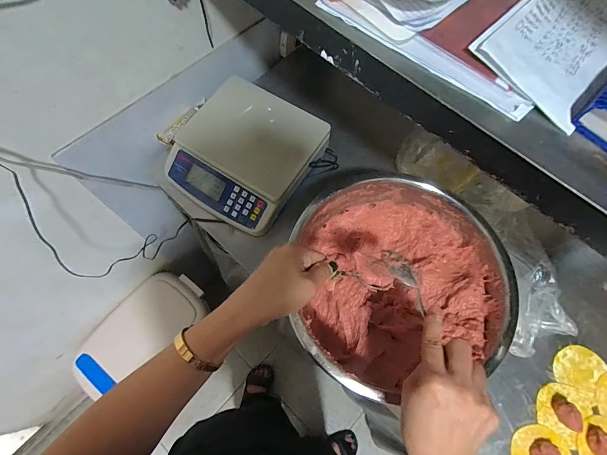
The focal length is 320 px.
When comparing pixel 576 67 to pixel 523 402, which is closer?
pixel 576 67

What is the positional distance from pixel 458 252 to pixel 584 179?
0.217 metres

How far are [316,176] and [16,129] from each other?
454 millimetres

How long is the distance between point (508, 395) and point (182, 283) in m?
0.791

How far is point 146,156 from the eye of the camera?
0.584 m

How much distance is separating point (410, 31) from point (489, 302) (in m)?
0.338

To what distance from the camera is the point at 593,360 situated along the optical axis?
49.2 centimetres

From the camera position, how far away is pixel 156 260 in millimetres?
860

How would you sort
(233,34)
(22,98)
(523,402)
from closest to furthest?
(22,98), (523,402), (233,34)

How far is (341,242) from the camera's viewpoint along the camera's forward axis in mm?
491

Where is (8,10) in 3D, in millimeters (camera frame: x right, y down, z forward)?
(-311, -228, 323)

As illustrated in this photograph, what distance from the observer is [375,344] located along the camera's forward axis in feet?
1.363

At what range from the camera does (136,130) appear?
0.537 metres

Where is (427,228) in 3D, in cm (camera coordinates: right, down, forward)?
(18.6, 0.1, 48.2)

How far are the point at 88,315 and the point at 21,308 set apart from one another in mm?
182

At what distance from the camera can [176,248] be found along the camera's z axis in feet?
2.859

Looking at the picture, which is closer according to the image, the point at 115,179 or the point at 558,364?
the point at 558,364

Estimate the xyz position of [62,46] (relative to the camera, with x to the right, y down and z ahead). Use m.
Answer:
(-0.300, -0.225, 0.385)

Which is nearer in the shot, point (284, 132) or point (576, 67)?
point (576, 67)

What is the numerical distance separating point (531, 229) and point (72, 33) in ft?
2.297

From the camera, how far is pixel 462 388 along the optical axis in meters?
0.264

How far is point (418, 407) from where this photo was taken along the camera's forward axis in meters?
0.273

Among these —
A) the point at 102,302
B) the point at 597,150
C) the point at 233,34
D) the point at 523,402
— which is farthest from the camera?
the point at 102,302
